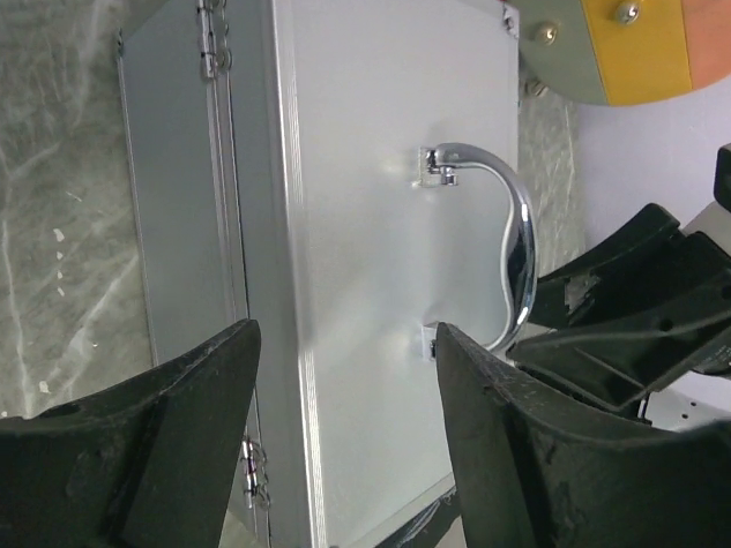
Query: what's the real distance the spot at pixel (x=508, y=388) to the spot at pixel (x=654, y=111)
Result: 76 centimetres
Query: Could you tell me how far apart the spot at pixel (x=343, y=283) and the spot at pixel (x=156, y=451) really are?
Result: 10 centimetres
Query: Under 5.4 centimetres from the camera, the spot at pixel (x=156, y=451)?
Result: no
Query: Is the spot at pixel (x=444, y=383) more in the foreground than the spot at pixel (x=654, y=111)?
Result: yes
